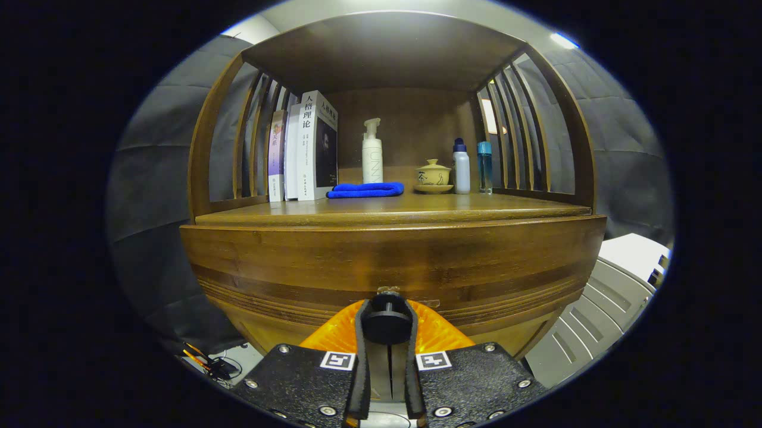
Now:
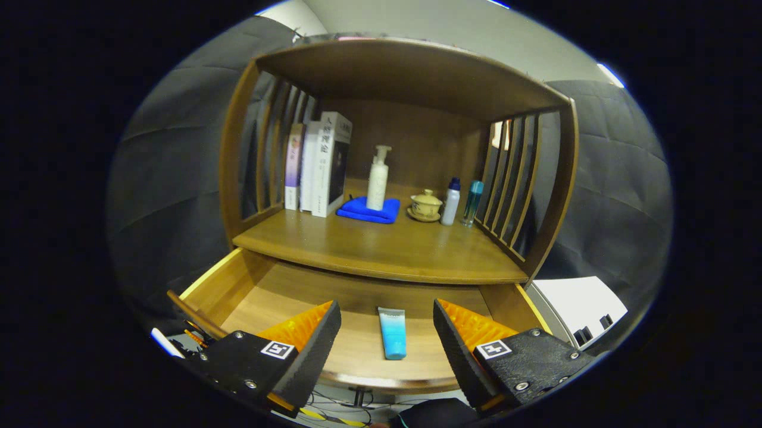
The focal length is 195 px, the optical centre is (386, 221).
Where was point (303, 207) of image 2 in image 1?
[289, 194]
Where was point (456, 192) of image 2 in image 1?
[463, 153]
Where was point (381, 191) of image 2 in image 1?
[377, 166]
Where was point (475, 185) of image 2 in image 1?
[482, 146]
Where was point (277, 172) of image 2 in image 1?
[259, 162]
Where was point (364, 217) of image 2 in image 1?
[362, 193]
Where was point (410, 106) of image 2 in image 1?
[391, 89]
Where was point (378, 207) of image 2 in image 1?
[377, 181]
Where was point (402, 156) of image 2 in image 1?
[395, 136]
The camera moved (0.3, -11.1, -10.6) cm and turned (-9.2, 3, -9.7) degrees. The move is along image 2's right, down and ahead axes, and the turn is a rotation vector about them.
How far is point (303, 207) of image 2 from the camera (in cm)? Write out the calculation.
Same point in image 1: (289, 194)
Lens distortion: too large to triangulate
Depth by eye ~ 43.5 cm
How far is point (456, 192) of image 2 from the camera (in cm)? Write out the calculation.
Same point in image 1: (463, 153)
Lens distortion: too large to triangulate
Depth by eye ~ 45.6 cm
